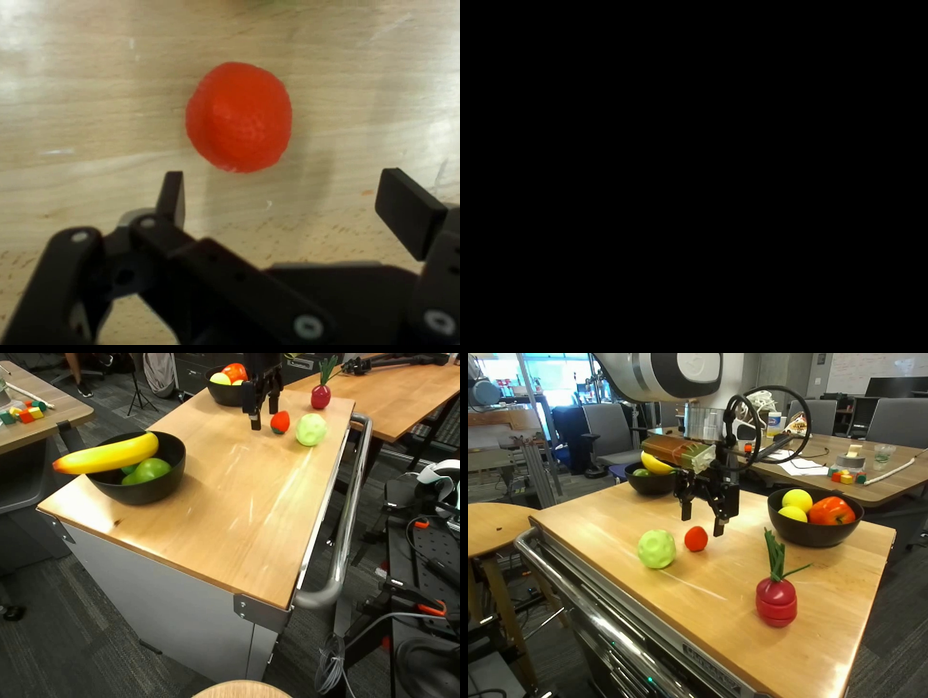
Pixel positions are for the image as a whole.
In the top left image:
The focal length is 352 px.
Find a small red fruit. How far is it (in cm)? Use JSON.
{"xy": [238, 116], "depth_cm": 13.2}
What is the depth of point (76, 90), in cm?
16.6
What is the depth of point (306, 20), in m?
0.16
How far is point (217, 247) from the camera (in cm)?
9.1
